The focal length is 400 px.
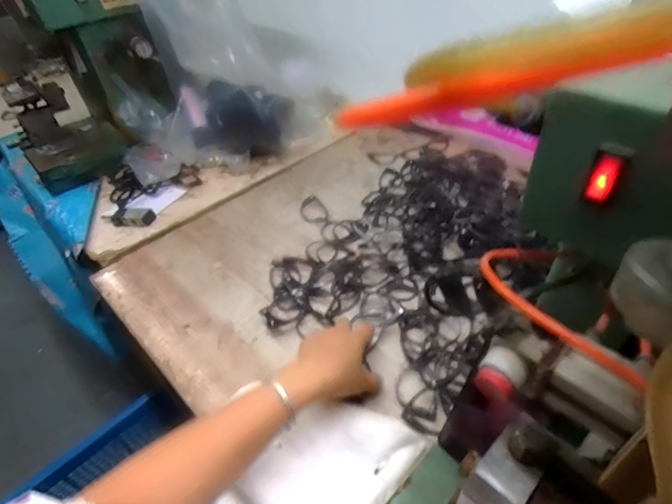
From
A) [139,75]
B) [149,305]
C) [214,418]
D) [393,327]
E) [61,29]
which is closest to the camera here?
[214,418]

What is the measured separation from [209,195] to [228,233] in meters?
0.164

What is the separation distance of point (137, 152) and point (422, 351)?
3.078ft

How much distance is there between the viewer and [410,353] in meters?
0.577

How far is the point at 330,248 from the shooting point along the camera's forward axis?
772mm

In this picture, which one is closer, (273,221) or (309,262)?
(309,262)

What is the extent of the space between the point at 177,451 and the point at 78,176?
0.957 m

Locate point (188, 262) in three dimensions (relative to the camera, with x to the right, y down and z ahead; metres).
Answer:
(-0.293, 0.021, 0.795)

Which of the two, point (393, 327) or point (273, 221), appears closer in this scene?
point (393, 327)

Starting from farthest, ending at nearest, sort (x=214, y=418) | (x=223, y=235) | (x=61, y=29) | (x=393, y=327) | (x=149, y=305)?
(x=61, y=29), (x=223, y=235), (x=149, y=305), (x=393, y=327), (x=214, y=418)

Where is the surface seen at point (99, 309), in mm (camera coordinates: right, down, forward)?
(-610, 148, 1028)

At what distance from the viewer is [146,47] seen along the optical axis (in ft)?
3.235

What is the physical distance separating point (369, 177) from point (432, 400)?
60.4 centimetres

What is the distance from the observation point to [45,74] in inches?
81.94

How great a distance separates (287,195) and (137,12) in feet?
1.997

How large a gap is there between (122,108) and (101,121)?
186mm

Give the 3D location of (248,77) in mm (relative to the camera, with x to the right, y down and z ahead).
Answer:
(-231, -463, 1059)

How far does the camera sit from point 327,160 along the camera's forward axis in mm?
1055

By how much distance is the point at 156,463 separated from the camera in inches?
14.46

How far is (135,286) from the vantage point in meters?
0.755

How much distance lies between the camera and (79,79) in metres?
1.233

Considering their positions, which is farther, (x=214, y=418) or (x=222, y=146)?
(x=222, y=146)

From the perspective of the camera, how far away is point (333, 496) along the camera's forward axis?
1.450 ft
